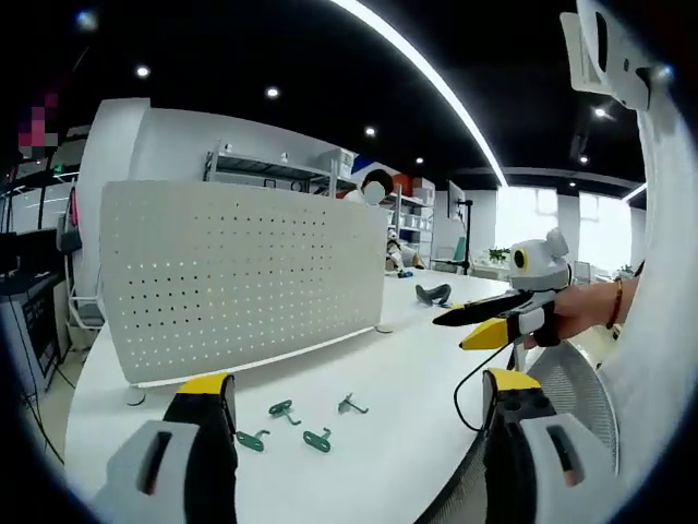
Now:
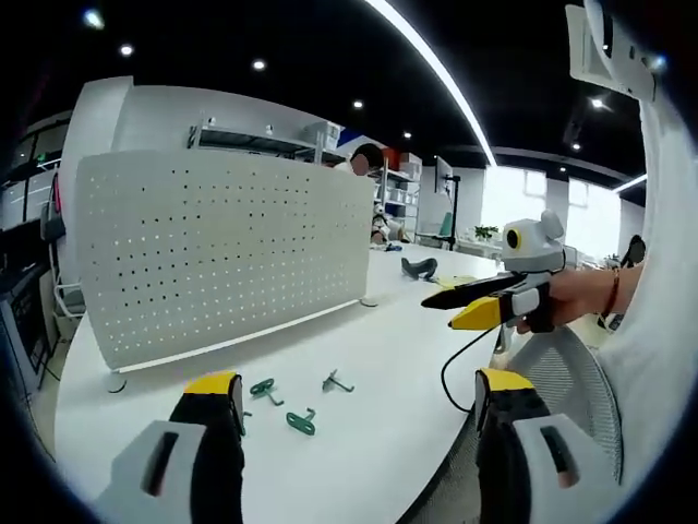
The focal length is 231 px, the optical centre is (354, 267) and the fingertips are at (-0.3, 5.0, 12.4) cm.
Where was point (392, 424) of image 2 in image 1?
[403, 443]
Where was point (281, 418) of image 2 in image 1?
[299, 437]
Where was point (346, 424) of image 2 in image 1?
[361, 444]
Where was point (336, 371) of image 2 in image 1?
[352, 394]
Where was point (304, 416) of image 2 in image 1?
[321, 434]
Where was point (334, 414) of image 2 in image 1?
[349, 434]
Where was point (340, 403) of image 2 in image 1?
[356, 424]
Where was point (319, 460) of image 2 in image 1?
[333, 475]
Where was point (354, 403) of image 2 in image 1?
[369, 424]
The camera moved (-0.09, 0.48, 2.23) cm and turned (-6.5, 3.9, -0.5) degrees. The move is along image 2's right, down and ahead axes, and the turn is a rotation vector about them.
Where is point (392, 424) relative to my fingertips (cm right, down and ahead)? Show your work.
Same point in image 1: (403, 443)
Lens distortion: too large to triangulate
Depth ≈ 26.6 cm
Right of the camera ≈ 5.2 cm
Down from the camera ≈ 21.8 cm
From the fingertips = (right, down, depth) - fingertips = (5.2, 21.8, 26.6) - (-0.3, 5.0, 12.4) = (5.5, 16.8, 14.2) cm
Between the fingers? no
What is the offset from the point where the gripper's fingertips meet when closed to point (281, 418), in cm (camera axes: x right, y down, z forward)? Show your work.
Same point in image 1: (299, 437)
Lens distortion: too large to triangulate
Depth ≈ 25.8 cm
Right of the camera ≈ -10.0 cm
Down from the camera ≈ 20.8 cm
From the fingertips = (right, down, depth) - fingertips = (-10.0, 20.8, 25.8) - (-0.3, 5.0, 12.4) = (-9.7, 15.8, 13.4) cm
Between the fingers? no
